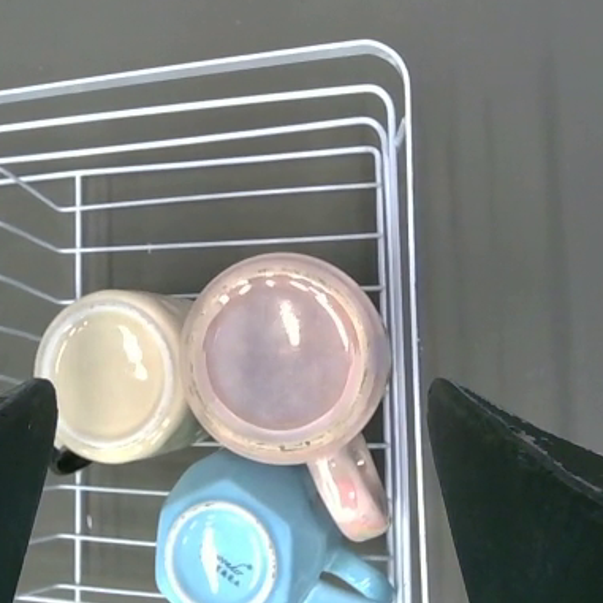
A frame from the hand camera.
The light blue cup is located 4.6 inches from the end effector's fingertips.
